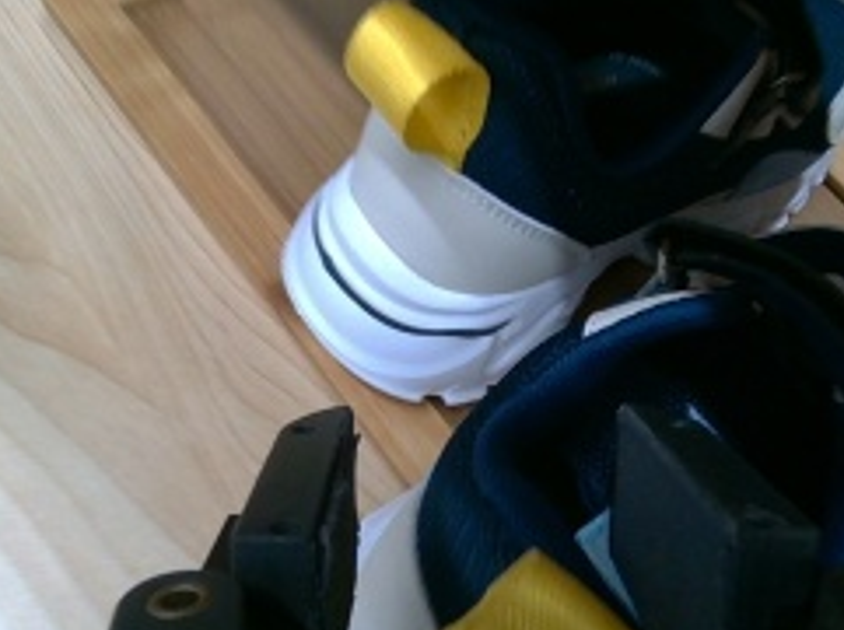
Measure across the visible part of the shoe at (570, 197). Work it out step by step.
Real size ~ 14.6 cm
Endpoints: (313, 197), (807, 197)
Size in the image = 807 - 313 = 494 px
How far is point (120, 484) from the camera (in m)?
0.212
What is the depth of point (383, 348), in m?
0.206
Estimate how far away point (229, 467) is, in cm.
21.8
